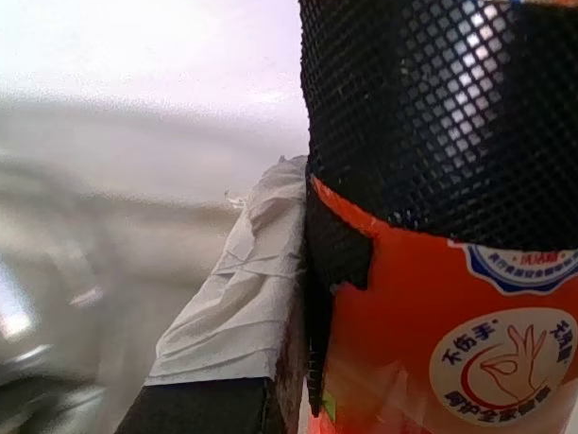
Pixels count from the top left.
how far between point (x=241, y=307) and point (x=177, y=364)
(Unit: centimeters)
1.4
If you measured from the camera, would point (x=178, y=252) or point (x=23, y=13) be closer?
point (x=23, y=13)
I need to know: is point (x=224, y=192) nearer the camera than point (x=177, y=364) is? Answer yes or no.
No
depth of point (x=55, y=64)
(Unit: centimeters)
23.6
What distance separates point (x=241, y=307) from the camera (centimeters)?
10.0
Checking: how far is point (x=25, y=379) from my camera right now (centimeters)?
26.7
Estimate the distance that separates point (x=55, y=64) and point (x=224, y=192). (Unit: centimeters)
7.7
